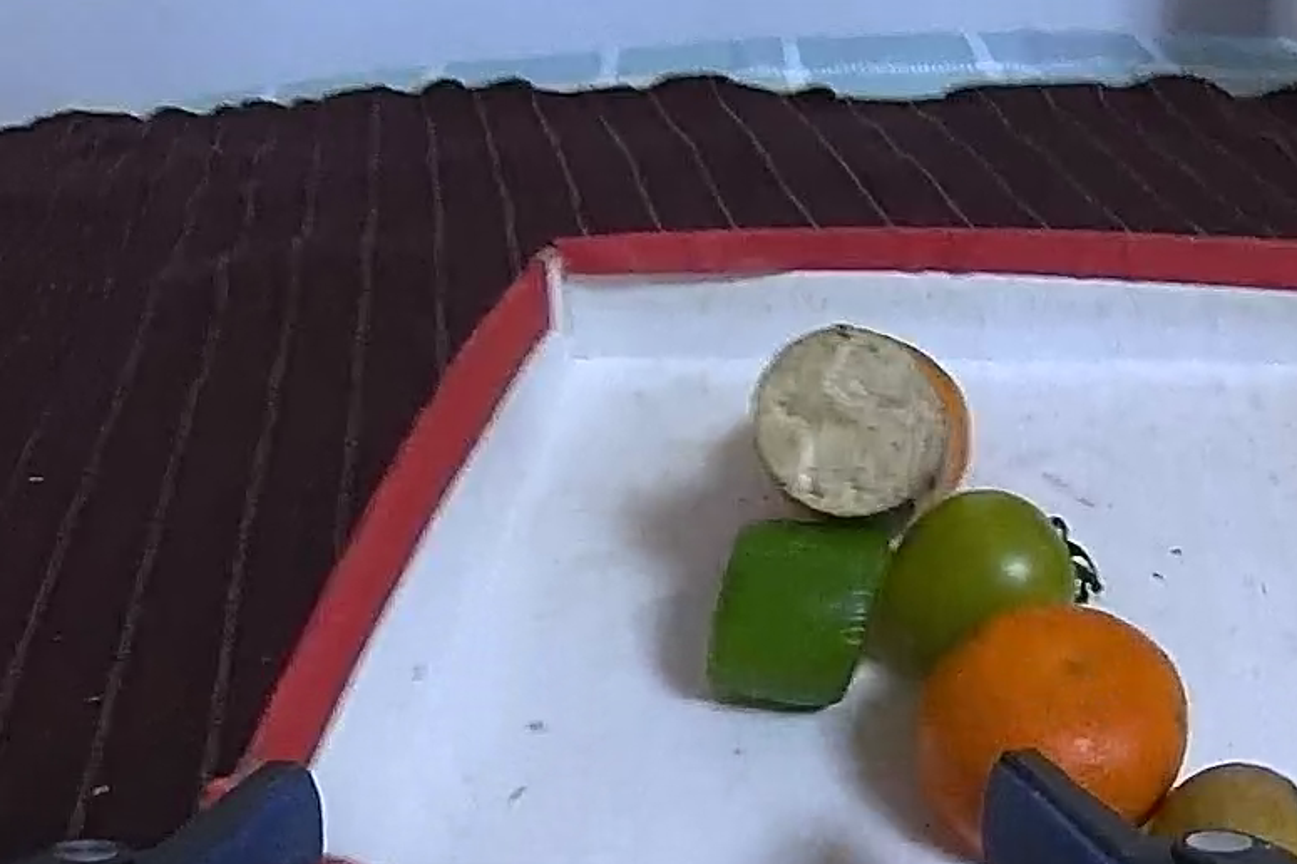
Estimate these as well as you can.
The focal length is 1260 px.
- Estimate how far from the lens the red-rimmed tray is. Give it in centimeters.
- 27.8 cm
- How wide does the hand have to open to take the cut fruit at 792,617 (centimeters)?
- 2.6 cm
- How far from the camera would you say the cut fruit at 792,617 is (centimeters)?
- 21.3 cm
